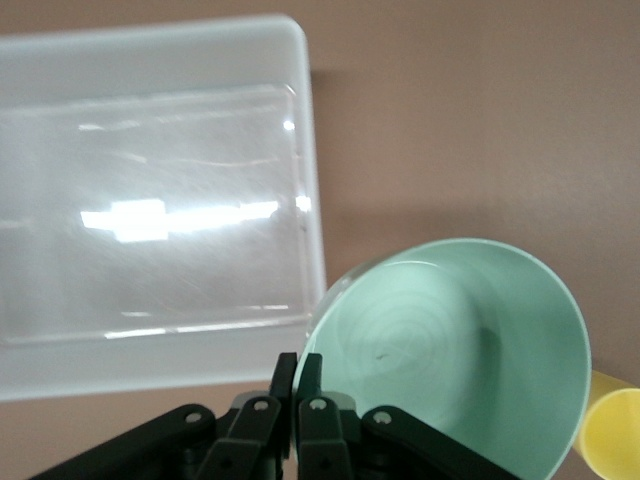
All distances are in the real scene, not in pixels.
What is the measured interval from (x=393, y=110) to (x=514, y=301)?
9.03 inches

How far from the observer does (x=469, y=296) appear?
19.0 cm

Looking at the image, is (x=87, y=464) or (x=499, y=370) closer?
(x=87, y=464)

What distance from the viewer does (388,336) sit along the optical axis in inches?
7.60

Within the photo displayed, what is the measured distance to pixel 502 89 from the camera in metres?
0.349

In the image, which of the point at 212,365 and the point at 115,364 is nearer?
the point at 212,365

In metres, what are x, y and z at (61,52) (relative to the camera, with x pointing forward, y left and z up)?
(0.258, 0.175, 0.129)

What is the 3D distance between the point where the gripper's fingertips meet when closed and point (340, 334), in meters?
0.036

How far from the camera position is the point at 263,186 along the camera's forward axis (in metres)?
0.352

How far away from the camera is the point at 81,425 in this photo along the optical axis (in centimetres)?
36.7

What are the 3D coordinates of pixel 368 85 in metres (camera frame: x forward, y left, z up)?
(0.347, -0.041, 0.143)

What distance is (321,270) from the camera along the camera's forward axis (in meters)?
0.285

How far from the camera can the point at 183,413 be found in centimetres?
11.0

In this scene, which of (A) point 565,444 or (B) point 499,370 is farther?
(B) point 499,370

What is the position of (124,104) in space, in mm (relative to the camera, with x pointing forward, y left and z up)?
(344, 178, 125)

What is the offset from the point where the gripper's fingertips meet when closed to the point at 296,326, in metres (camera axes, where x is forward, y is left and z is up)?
(0.196, 0.014, -0.014)

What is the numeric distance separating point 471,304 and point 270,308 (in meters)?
0.212

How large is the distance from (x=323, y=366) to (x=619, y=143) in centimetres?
35.4

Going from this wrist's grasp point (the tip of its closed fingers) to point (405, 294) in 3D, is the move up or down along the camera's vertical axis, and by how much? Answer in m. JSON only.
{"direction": "up", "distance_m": 0.038}

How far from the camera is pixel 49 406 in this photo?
36.5 centimetres

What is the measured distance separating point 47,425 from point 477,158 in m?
0.476

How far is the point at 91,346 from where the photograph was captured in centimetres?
35.3

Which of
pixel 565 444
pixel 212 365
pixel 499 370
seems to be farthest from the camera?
pixel 212 365

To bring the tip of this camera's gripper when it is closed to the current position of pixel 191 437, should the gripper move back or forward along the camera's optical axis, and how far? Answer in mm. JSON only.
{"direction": "back", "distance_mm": 60}

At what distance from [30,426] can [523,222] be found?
50.4cm

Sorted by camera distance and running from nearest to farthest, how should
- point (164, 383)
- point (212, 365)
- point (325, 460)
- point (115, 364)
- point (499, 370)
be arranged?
point (325, 460)
point (499, 370)
point (164, 383)
point (212, 365)
point (115, 364)

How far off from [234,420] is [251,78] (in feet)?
0.953
